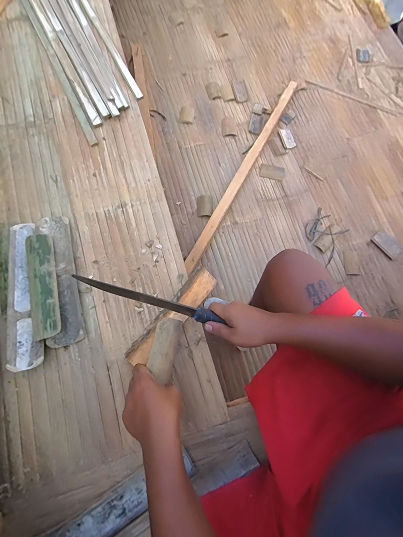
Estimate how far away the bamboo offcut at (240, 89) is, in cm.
128.2
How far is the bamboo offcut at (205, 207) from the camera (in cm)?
111.3
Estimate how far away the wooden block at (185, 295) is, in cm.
50.8
